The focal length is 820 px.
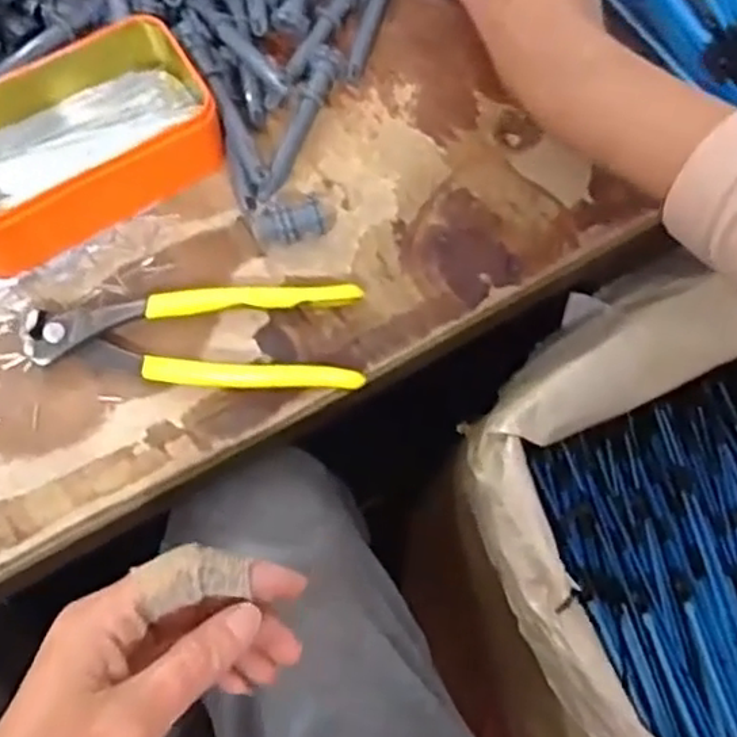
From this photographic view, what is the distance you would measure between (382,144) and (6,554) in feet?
0.95

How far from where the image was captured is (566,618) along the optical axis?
1.397 ft

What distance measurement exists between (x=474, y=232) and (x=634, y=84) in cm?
11.1

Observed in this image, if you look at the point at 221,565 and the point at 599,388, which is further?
the point at 599,388

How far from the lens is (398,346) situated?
16.90 inches

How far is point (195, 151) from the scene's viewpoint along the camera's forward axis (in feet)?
1.42

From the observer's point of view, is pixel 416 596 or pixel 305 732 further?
pixel 416 596

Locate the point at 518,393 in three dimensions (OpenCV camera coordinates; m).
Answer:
(0.085, 0.014, 0.468)

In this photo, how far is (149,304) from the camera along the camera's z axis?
16.37 inches

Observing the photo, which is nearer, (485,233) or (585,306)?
(485,233)

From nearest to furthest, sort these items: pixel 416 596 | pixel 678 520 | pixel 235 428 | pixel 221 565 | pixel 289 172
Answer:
pixel 221 565, pixel 235 428, pixel 289 172, pixel 678 520, pixel 416 596

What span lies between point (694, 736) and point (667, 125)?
16.32 inches

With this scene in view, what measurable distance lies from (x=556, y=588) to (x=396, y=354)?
148mm

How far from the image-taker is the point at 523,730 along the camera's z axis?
0.59 metres

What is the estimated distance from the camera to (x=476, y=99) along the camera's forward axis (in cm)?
47.3

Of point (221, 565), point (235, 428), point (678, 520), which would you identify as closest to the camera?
point (221, 565)

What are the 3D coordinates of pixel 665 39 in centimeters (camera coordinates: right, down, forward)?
(16.5, -18.3, 45.5)

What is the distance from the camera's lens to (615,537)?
23.24 inches

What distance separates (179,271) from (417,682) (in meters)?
0.27

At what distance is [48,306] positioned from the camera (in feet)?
1.41

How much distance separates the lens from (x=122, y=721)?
287mm

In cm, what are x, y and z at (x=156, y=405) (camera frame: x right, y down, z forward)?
(-10.6, 1.9, 41.3)

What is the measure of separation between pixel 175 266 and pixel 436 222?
0.14 m
